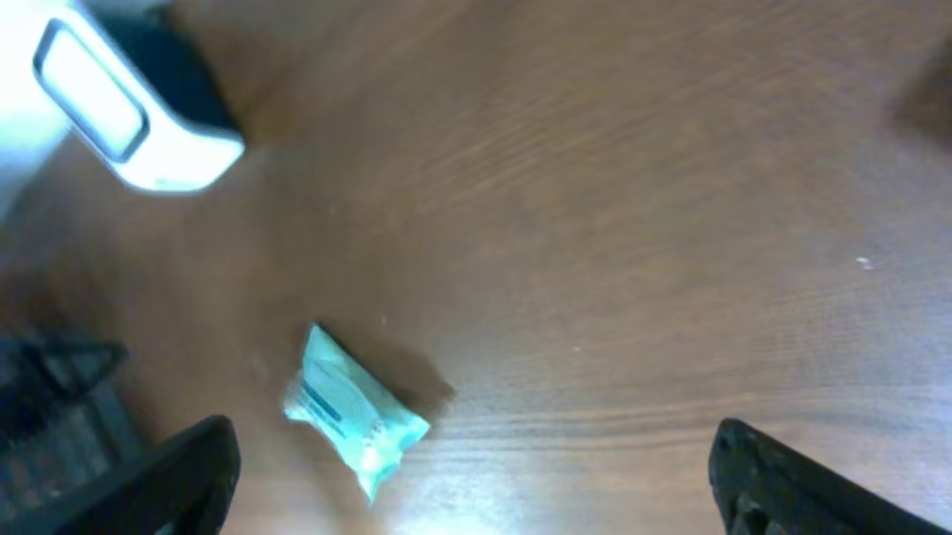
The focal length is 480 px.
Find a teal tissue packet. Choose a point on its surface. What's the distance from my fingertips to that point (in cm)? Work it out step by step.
Where the fingertips would meet: at (470, 442), depth: about 9.5 cm
Teal tissue packet: at (338, 400), depth: about 36.4 cm
Ahead = object depth - fingertip depth = 36.4 - 9.5 = 26.9 cm
Right of the fingertips: about -10.0 cm
Down from the fingertips: about 6.7 cm
Distance = sqrt(ahead^2 + right^2 + down^2) = sqrt(26.9^2 + (-10.0)^2 + 6.7^2) = 29.5 cm
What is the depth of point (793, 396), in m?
0.237
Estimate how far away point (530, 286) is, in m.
0.294
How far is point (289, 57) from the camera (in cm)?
34.5
